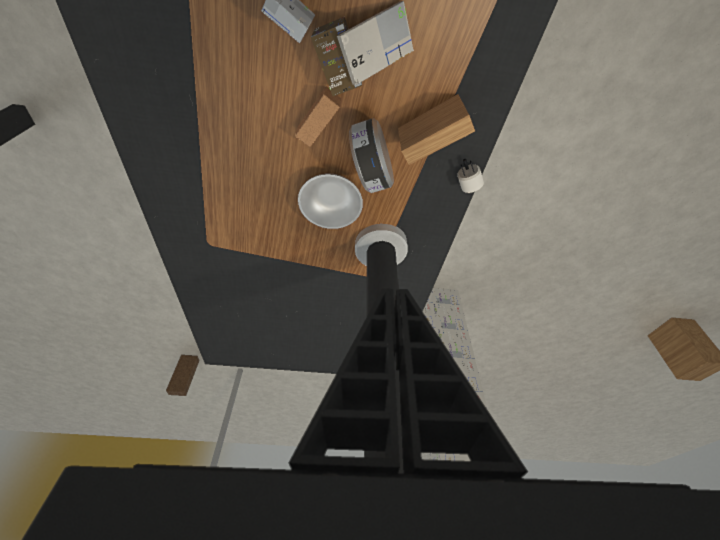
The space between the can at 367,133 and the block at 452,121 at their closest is 2.0 centimetres.
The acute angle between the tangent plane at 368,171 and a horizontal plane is 6 deg.
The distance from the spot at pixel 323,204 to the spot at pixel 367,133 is 16.4 centimetres.
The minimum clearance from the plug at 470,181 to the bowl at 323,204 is 13.8 centimetres.
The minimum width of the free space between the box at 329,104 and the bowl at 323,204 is 4.2 centimetres.
